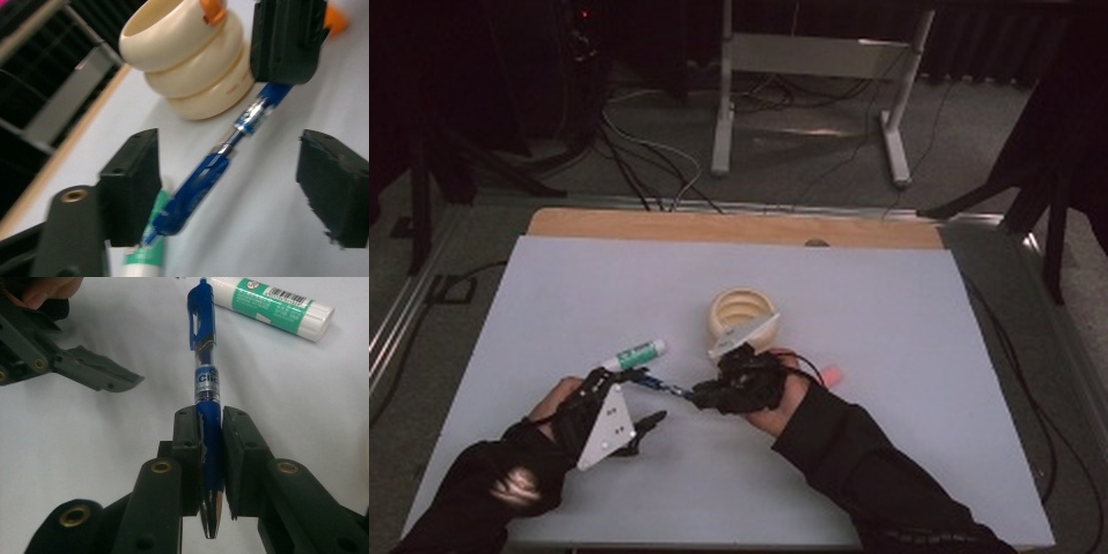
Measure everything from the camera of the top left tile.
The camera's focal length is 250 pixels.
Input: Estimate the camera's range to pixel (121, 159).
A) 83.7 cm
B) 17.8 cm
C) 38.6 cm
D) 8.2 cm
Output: D
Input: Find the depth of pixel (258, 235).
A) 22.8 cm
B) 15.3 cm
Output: B
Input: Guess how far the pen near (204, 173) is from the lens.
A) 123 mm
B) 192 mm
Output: A
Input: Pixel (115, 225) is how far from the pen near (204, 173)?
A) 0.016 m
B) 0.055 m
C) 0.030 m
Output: B
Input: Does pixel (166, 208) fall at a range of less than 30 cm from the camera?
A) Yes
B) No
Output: A
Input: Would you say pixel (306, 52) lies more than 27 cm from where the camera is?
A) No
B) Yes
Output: A
